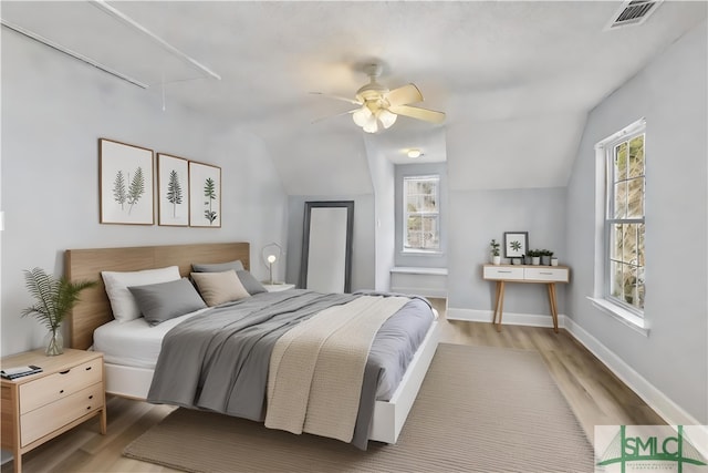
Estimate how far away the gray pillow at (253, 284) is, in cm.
400.0
